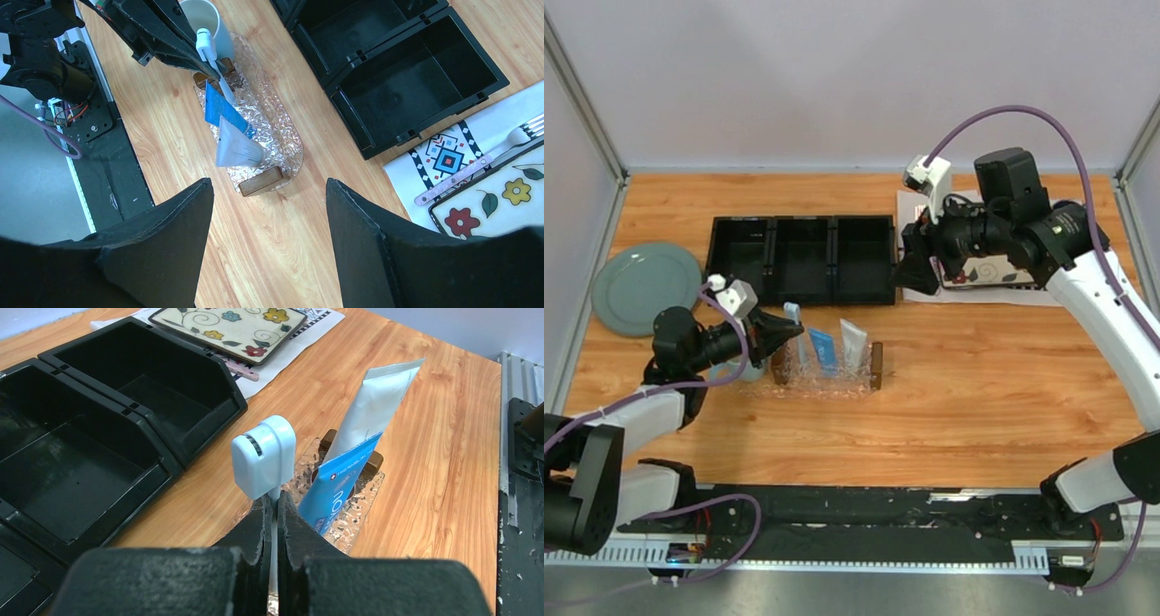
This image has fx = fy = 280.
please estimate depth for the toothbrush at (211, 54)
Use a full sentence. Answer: The toothbrush at (211, 54) is at a depth of 11 in.
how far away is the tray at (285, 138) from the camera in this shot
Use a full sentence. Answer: Along the camera's viewing axis, the tray at (285, 138) is 17 in out.
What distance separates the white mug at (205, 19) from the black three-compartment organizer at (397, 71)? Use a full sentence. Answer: From the white mug at (205, 19) to the black three-compartment organizer at (397, 71) it is 12 in.
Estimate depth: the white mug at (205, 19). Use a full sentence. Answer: The distance from the camera to the white mug at (205, 19) comes out to 16 in.
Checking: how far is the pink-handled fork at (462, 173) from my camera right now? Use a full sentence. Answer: The distance from the camera to the pink-handled fork at (462, 173) comes out to 15 in.
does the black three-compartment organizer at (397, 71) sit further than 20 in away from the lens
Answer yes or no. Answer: No.
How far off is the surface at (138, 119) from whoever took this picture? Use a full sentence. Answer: Along the camera's viewing axis, the surface at (138, 119) is 20 in out.
